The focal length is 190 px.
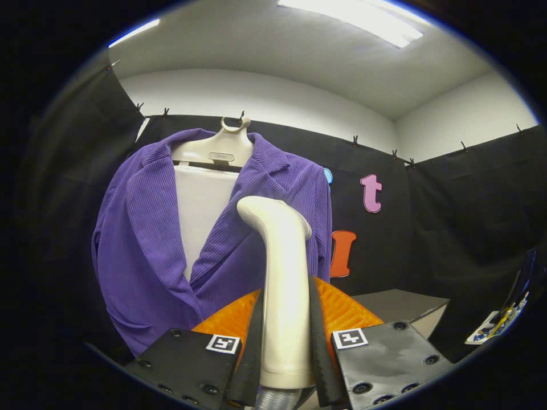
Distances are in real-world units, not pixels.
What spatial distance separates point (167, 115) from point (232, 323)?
1.52 m

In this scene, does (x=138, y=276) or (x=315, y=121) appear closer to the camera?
(x=138, y=276)

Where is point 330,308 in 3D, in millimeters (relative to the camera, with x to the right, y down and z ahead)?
(32, 70, 90)

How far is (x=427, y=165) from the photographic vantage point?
1.09 metres

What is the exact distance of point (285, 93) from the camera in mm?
1782

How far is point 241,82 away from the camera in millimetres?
1702

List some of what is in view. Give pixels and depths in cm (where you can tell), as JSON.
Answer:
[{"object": "white panel", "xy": [200, 216], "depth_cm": 26.2}, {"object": "purple ribbed jacket", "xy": [147, 244], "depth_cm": 20.8}, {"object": "cream plastic hanger", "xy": [215, 150]}, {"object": "cream plastic garment steamer", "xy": [284, 274], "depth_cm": 11.4}]

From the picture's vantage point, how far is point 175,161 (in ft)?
1.01

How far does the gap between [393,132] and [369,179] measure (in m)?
1.71

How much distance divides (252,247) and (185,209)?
0.12 metres

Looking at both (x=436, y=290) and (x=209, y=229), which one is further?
(x=436, y=290)

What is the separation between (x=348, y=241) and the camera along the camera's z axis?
0.97 metres

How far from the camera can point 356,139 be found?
3.952 ft

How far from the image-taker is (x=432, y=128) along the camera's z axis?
1422mm

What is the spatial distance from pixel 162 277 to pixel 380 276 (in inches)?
46.55

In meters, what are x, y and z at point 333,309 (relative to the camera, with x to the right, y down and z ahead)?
(0.034, 0.070, 0.088)

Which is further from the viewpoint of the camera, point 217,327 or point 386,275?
point 386,275

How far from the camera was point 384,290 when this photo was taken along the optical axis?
3.054 ft
